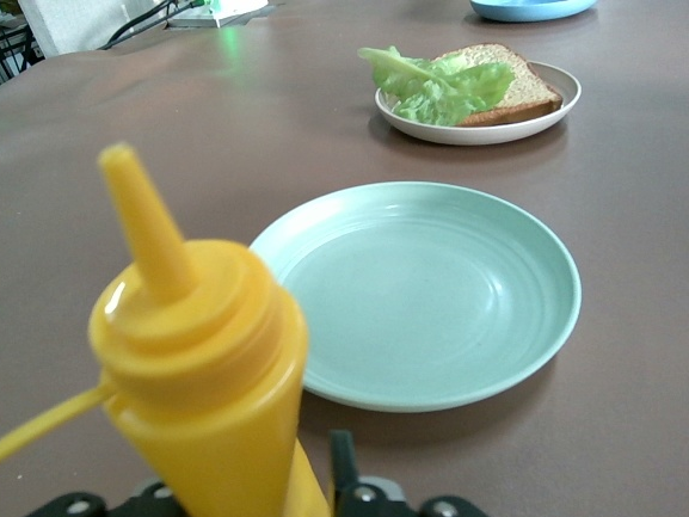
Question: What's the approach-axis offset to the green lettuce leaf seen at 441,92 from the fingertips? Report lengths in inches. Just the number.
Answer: 12.2

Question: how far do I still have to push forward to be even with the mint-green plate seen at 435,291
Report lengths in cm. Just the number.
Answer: 12.8

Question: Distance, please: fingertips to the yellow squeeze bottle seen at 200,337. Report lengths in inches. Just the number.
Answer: 3.8

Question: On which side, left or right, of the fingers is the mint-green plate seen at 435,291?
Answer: right

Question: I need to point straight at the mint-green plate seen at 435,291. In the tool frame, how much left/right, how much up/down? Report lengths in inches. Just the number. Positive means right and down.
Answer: 3.5, -1.7

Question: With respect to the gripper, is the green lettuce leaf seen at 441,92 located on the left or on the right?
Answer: right

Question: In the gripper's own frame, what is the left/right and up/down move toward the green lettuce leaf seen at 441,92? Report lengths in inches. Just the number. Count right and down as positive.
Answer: 5.6, -8.5

